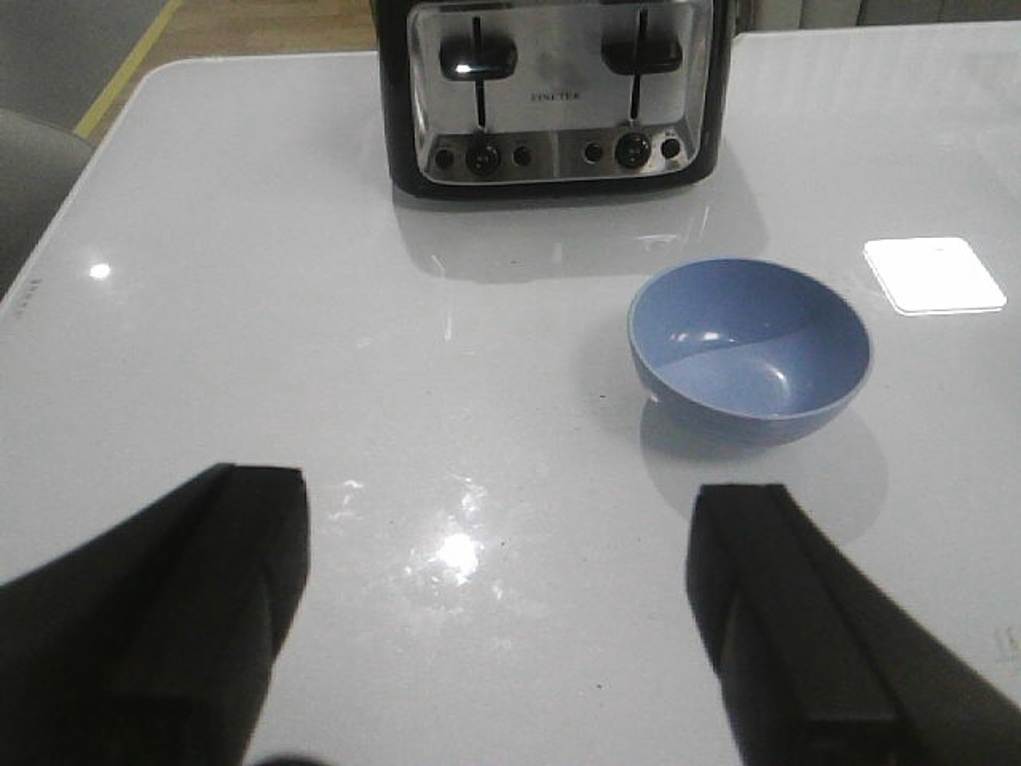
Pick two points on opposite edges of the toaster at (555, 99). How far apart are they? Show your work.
Real size ≈ 25.8 cm
Endpoints: (383, 99), (723, 99)
Size in pixels = 723 - 383 = 340 px
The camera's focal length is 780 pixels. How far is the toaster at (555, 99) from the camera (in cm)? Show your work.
Depth = focal length * real size / size in pixels = 780 * 25.8 / 340 = 59.2 cm
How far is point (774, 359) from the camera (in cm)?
49.6
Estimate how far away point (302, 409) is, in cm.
49.2
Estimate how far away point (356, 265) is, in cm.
59.7
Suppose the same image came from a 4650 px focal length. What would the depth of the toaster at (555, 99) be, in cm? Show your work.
Depth = focal length * real size / size in pixels = 4650 * 25.8 / 340 = 352.9 cm
